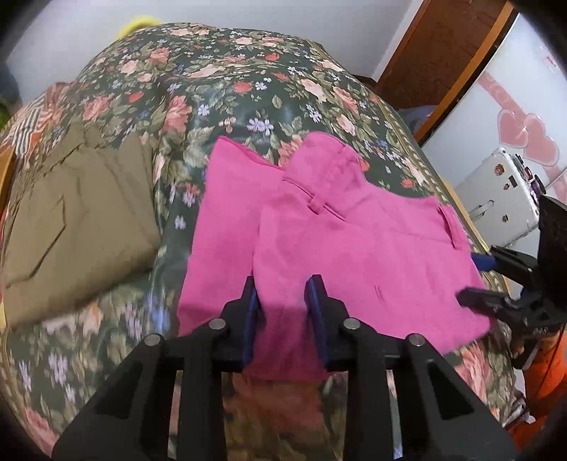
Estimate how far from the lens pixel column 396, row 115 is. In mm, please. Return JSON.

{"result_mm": 361}

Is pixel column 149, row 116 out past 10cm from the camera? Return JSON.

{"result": true}

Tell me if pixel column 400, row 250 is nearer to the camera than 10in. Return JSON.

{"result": true}

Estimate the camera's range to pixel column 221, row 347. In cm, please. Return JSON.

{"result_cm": 6.5}

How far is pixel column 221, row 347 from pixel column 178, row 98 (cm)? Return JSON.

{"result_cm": 24.5}

